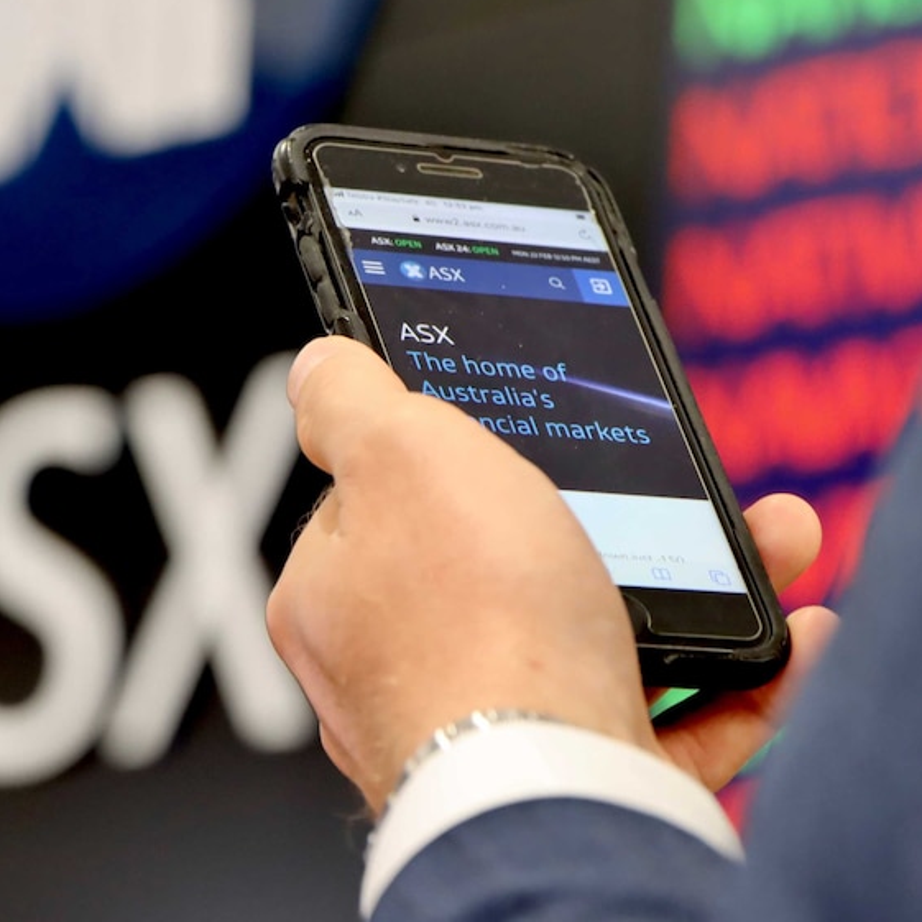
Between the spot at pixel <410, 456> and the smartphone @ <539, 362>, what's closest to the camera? the spot at pixel <410, 456>
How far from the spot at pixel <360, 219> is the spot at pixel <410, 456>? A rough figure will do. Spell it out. five inches
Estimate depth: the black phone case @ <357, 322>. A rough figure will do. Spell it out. twenty-one inches
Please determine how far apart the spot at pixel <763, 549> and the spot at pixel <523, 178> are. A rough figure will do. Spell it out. four inches
